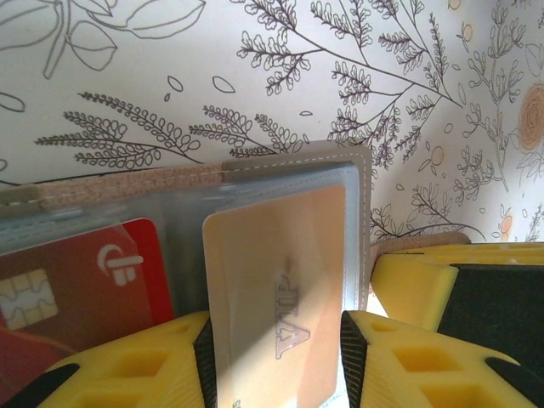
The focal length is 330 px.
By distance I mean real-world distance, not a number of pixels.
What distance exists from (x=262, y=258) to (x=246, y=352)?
27 mm

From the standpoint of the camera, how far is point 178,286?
3.52 inches

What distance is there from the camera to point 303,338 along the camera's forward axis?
10.9 centimetres

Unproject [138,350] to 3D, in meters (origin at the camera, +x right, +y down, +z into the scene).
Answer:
(-0.029, 0.031, 0.070)

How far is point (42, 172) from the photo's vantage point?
0.072 metres

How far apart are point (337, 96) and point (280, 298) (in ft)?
0.227

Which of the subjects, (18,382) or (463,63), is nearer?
(18,382)

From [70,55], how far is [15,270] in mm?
46

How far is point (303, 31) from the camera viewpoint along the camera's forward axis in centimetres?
10.0

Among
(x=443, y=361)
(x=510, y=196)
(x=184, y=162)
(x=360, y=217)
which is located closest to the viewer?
(x=443, y=361)

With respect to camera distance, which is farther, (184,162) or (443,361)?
(184,162)

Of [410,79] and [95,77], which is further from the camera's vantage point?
[410,79]

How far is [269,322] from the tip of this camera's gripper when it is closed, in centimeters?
0.5

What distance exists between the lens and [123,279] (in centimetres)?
7.6

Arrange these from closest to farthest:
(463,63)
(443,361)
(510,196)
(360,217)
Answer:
(443,361), (360,217), (463,63), (510,196)

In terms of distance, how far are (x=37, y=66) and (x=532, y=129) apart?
0.243 m

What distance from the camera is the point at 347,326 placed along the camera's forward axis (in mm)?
85

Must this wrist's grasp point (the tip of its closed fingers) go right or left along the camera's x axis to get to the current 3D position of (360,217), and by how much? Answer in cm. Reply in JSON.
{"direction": "right", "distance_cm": 3.1}

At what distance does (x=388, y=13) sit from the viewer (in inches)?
4.63

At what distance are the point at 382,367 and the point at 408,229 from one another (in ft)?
0.325

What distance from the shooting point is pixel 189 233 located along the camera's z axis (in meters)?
0.089

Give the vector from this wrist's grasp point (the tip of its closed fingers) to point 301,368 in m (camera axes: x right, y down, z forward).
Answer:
(0.007, 0.021, 0.017)

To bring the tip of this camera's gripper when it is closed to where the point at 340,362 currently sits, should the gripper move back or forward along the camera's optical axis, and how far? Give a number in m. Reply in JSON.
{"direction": "forward", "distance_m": 0.037}

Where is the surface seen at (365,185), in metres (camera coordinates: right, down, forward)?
(0.035, -0.007, 0.128)

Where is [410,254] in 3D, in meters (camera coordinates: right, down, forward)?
(0.054, 0.020, 0.130)

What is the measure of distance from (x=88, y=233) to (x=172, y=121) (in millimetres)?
34

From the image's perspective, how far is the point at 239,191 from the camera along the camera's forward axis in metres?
0.096
